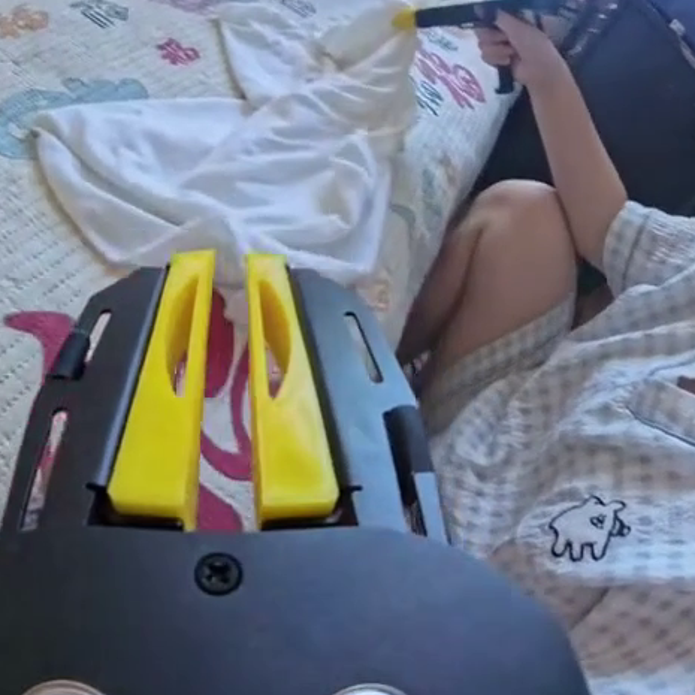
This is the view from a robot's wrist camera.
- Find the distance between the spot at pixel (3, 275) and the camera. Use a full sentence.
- From the lens, the spot at pixel (3, 275) is about 0.182 m away.
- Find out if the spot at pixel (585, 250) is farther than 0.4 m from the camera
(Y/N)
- Y
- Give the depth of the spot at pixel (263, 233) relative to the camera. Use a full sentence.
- The estimated depth of the spot at pixel (263, 233) from the camera is 0.280 m.
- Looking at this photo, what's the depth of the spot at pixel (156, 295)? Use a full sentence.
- The estimated depth of the spot at pixel (156, 295) from the camera is 0.093 m.
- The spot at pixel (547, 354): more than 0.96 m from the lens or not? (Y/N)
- N
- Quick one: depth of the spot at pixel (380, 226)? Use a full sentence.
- The camera's distance to the spot at pixel (380, 226) comes out to 0.351 m.
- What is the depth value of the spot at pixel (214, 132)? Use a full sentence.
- The spot at pixel (214, 132) lies at roughly 0.303 m from the camera.
